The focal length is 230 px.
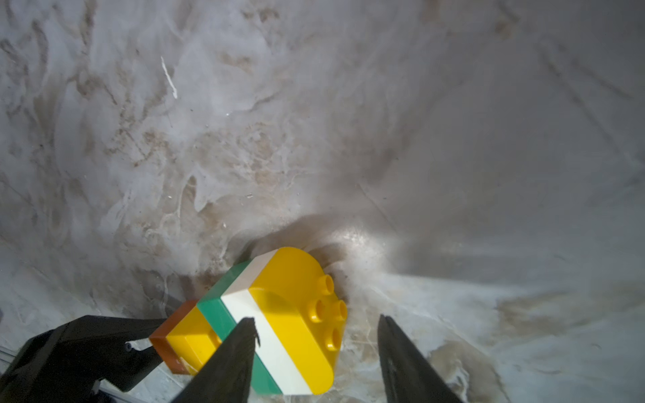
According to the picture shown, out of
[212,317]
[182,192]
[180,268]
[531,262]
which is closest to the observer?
[531,262]

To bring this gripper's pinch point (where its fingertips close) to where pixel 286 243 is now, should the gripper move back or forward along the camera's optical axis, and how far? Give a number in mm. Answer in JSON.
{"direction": "forward", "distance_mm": 32}

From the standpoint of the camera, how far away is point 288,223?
0.122 meters

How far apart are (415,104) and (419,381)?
8.4cm

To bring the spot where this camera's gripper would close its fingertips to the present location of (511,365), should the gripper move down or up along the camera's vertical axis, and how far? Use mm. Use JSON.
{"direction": "down", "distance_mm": 26}

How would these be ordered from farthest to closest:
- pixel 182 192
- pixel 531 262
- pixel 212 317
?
1. pixel 182 192
2. pixel 212 317
3. pixel 531 262

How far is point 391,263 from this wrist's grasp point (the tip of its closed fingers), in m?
0.045

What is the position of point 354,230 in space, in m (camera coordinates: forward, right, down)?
(0.112, 0.018, 0.014)

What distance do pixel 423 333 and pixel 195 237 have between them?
146 millimetres

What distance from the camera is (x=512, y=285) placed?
0.098m

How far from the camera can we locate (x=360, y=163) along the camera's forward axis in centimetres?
9.9

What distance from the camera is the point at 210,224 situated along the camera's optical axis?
0.459 feet

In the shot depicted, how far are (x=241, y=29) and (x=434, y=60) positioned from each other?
7.8 centimetres

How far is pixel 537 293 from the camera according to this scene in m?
0.096

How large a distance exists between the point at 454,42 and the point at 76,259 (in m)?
0.315

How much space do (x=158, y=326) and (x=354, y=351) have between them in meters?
0.145

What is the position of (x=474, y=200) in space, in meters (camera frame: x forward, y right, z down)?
(0.091, 0.063, 0.000)

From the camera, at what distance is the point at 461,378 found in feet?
0.406

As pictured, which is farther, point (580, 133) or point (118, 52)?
point (118, 52)

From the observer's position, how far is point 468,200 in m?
0.092

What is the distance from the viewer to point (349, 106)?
0.305ft

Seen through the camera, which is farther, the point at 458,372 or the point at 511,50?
the point at 458,372

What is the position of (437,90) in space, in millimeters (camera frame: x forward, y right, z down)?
(82, 44, -37)

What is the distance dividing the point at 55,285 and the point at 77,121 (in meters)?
0.206

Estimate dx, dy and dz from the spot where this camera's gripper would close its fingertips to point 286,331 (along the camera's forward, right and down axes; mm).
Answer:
(7, -15, 5)

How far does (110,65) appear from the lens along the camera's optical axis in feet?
0.398

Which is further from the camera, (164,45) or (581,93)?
(164,45)
